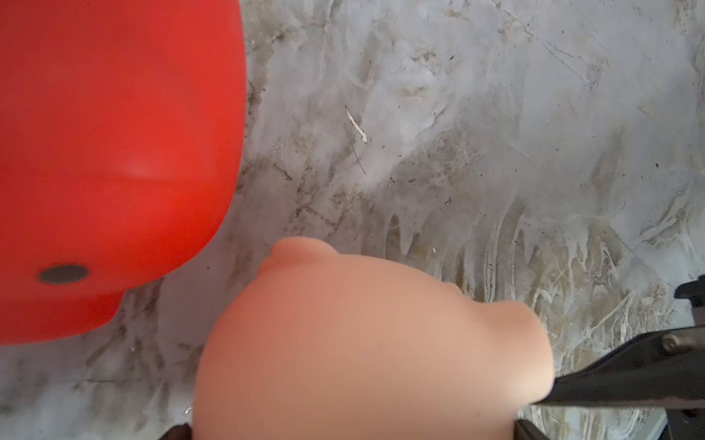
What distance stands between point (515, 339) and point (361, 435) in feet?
0.158

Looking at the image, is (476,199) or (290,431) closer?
(290,431)

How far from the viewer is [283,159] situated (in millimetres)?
161

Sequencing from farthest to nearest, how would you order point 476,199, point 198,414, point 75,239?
1. point 476,199
2. point 198,414
3. point 75,239

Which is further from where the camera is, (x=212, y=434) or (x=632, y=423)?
(x=632, y=423)

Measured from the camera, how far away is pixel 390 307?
0.278 feet

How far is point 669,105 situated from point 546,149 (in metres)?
0.153

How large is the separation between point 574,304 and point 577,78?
15.0 centimetres

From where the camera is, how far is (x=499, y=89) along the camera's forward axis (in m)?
0.216

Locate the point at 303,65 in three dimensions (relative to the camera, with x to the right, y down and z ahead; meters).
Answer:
(-0.024, -0.068, 0.167)

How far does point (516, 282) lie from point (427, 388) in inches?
6.50

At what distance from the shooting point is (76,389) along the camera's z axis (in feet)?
0.411

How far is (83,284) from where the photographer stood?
67mm

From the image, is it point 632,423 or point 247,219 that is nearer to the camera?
point 247,219

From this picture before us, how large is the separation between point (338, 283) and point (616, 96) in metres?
0.285

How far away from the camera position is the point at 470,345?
8.5 centimetres

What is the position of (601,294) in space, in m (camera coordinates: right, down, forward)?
(0.187, 0.054, 0.249)

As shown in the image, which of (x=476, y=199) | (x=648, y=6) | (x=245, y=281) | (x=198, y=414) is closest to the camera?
(x=198, y=414)

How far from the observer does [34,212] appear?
53mm

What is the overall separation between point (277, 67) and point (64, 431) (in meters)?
0.164

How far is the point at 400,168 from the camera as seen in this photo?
18.6cm

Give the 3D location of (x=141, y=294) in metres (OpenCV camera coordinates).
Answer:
(-0.086, 0.029, 0.136)

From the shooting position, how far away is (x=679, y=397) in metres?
0.091
